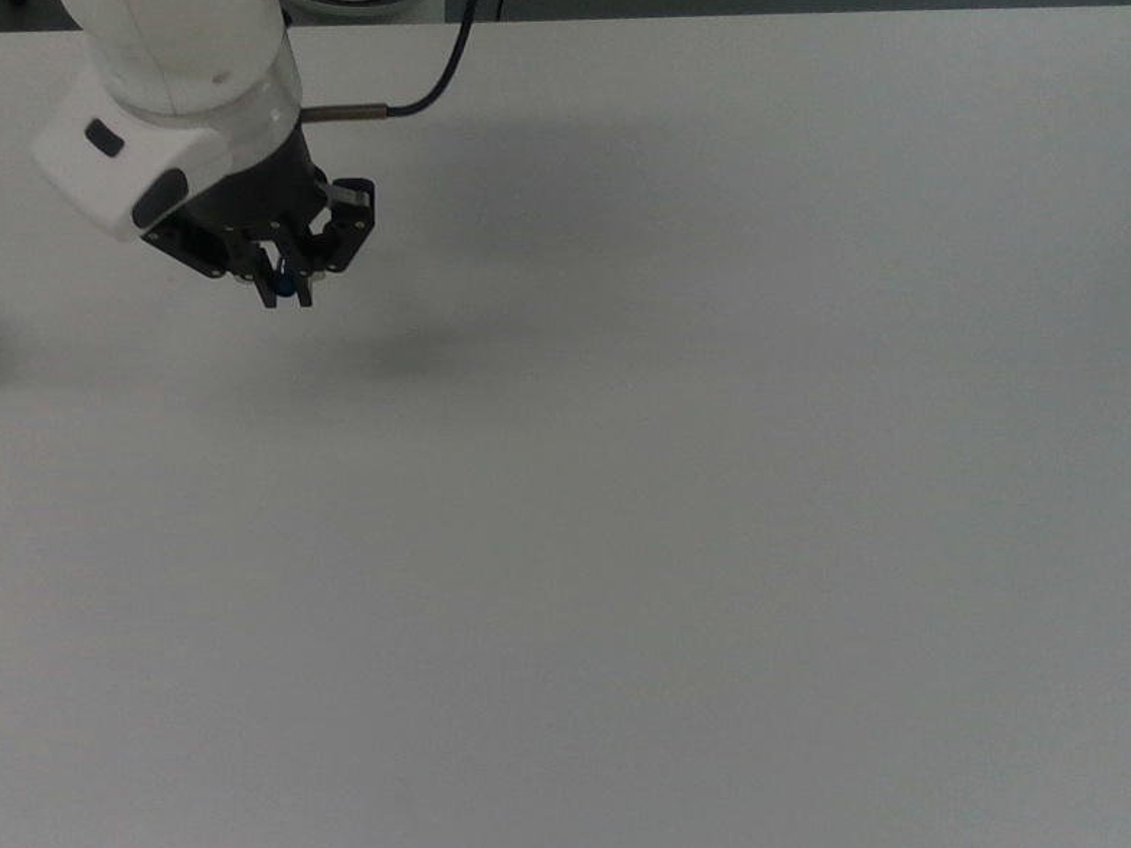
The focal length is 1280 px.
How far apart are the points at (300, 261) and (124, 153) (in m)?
0.172
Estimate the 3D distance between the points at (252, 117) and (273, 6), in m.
0.048
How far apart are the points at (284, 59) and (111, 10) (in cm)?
9.7
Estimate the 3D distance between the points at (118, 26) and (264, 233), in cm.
20.5
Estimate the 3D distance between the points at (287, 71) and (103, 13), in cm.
10.2
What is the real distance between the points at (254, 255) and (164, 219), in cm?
6.1
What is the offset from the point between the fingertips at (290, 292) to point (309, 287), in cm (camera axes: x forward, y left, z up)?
-1.9, -1.4, 0.0
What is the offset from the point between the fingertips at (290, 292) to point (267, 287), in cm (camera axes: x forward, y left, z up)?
-2.2, 1.1, 0.0
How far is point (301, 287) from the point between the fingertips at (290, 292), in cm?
2.9
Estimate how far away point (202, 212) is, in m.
0.651
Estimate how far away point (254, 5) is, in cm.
54.4
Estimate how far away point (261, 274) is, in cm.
75.9
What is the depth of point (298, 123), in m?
0.645
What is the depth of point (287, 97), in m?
0.596
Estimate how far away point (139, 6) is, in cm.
50.2
